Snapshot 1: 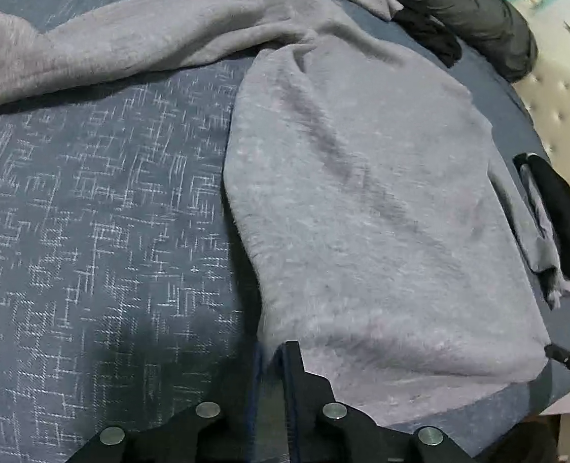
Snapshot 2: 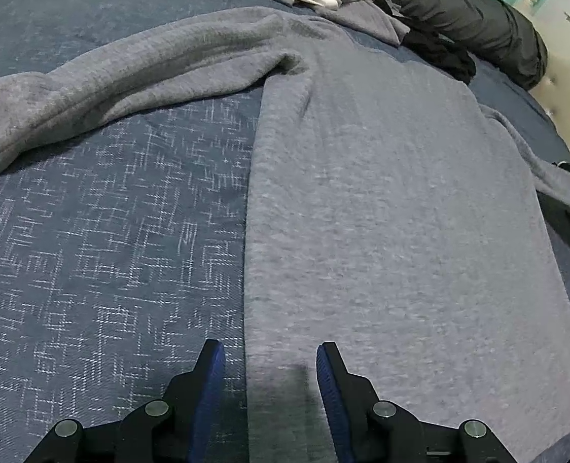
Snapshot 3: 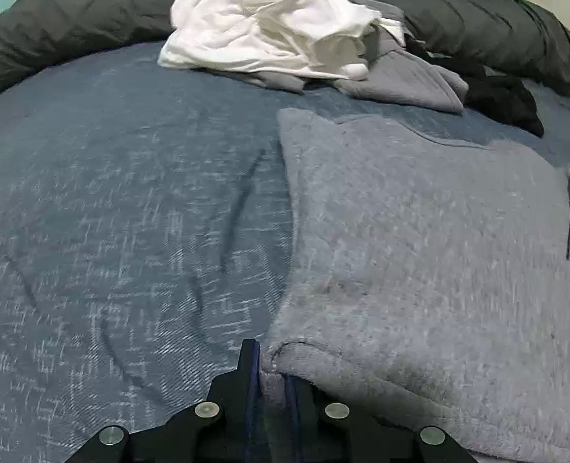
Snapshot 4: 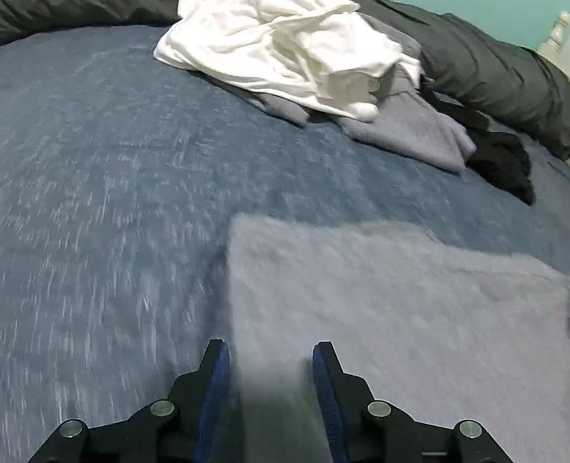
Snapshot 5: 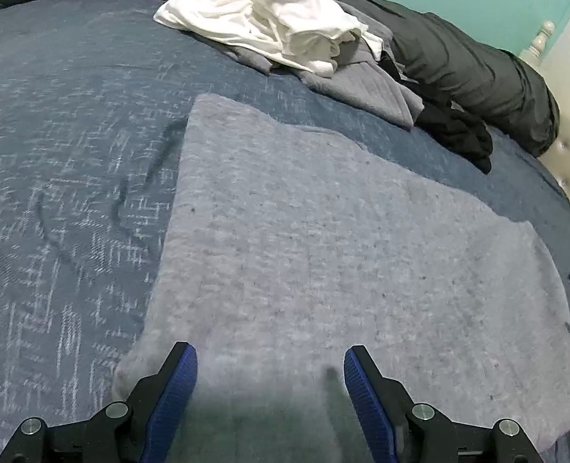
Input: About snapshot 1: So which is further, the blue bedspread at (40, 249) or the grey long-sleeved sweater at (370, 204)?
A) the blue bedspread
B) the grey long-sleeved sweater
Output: B
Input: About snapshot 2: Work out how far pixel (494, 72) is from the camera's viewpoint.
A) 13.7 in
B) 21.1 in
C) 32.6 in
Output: C
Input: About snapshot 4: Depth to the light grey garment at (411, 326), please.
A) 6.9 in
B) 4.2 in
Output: A
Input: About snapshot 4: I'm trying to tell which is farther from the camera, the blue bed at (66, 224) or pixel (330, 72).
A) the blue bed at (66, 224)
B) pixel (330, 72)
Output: B
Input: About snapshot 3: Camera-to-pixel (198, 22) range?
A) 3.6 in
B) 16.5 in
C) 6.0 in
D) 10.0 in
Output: B
